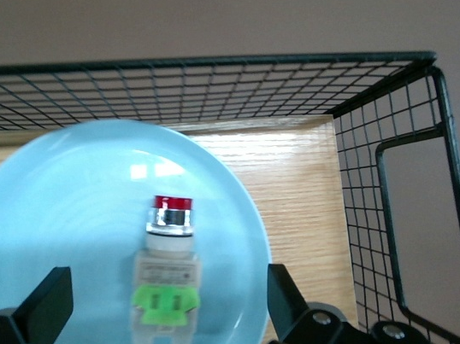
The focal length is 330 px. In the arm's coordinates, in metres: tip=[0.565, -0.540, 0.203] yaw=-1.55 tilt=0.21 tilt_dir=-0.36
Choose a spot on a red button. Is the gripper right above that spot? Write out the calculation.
Red button: at (165, 276)
Going straight down, the gripper lands at: (170, 259)
Offset right in the image ~ -0.003 m
Offset up in the image ~ -0.009 m
Image right, in the arm's axes = (cos(yaw), sin(yaw)) = (cos(-1.55), sin(-1.55)) = (0.021, -1.000)
Image up, in the arm's axes = (-sin(yaw), cos(yaw)) = (1.000, 0.021)
Move = offset right * image right + offset up * image up = -0.003 * (0.021, -1.000) + (-0.009) * (1.000, 0.021) = (-0.009, 0.003) m
Target = tip + move = (0.565, -0.540) + (-0.009, 0.003) = (0.556, -0.537) m
Length of the move = sqrt((-0.009)**2 + 0.003**2) = 0.009 m
Lined up (within 0.02 m)? 0.009 < 0.02, so yes
